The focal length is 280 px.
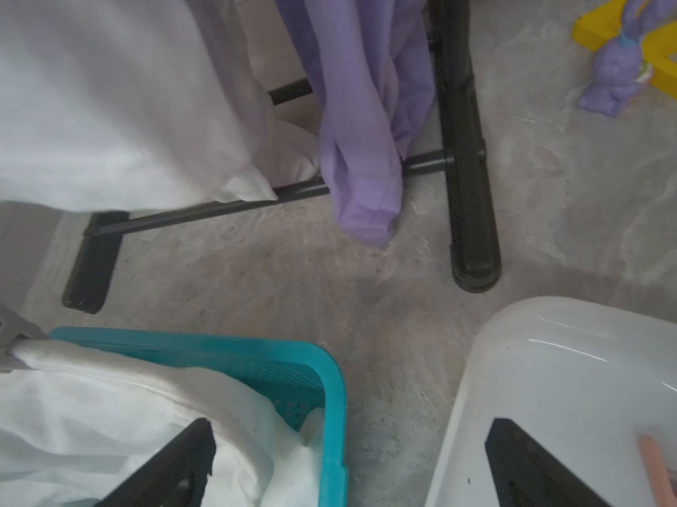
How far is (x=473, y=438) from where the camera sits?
214 mm

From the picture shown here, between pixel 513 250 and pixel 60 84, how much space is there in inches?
11.51

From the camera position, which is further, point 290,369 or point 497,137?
point 497,137

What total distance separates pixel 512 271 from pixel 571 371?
0.274 feet

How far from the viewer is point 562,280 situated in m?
0.230

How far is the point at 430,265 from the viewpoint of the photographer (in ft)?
0.914

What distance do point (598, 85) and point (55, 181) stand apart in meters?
0.370

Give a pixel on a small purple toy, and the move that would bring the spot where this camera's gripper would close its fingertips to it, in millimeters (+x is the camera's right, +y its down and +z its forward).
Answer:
[615,74], offset (220, -190, 135)

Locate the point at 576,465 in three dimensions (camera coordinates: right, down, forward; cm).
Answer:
(16.8, 13.9, 18.5)

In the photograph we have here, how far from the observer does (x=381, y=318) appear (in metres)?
0.280

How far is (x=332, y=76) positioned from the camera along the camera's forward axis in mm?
172

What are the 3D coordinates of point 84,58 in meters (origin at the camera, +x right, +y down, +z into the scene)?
(-0.067, -0.048, 0.081)

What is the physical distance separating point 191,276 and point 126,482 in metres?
0.372

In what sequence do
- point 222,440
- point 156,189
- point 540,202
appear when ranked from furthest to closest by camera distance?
point 540,202 → point 222,440 → point 156,189

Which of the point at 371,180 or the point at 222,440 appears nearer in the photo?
the point at 222,440

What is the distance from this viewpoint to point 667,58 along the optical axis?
9.57 inches

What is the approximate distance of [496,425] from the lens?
84 millimetres

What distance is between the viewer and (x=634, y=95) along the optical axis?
239mm
